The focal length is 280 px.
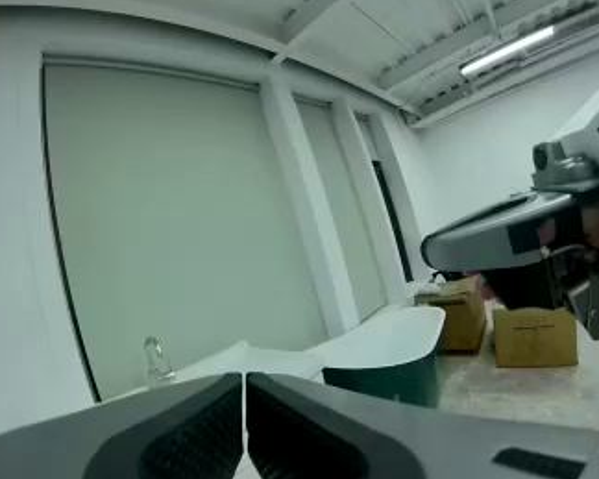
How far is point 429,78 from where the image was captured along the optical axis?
3.657 meters

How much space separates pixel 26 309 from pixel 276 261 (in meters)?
1.423

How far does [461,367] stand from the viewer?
2.006m

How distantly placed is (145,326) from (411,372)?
1.232 m

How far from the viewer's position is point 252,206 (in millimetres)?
1805

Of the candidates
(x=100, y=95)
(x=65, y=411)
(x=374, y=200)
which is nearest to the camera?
(x=65, y=411)

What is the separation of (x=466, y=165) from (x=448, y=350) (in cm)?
318.6

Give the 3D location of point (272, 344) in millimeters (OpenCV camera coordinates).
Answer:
(-154, 661, 1678)

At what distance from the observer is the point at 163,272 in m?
1.269

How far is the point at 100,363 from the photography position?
951mm

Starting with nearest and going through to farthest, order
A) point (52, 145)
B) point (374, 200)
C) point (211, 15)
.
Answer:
1. point (52, 145)
2. point (211, 15)
3. point (374, 200)

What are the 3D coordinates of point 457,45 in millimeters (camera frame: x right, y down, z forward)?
(1835, -2120, 2647)

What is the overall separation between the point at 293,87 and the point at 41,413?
9.275 feet

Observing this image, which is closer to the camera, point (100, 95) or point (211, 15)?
point (100, 95)

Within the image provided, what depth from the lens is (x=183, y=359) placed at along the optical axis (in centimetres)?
124.3

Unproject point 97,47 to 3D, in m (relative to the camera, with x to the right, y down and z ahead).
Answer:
(-1.055, -1.082, 1.095)

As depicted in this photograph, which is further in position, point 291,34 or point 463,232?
point 291,34

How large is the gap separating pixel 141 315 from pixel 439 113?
15.916 ft

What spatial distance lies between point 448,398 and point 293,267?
55.07 inches

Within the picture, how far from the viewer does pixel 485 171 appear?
406.7 cm

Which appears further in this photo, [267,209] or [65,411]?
[267,209]

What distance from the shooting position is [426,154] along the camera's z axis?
14.931 feet

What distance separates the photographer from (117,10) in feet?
3.410
